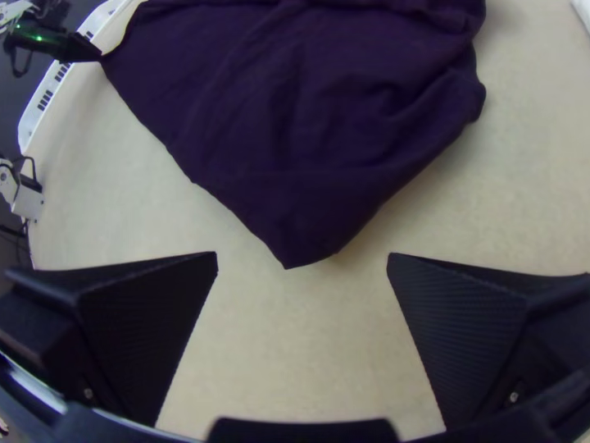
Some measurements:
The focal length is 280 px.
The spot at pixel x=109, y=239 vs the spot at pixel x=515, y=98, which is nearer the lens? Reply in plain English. The nearer one is the spot at pixel x=515, y=98.
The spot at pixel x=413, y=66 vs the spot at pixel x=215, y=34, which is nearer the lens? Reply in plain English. The nearer one is the spot at pixel x=413, y=66.
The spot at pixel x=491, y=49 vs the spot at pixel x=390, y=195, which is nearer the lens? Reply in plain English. The nearer one is the spot at pixel x=390, y=195.
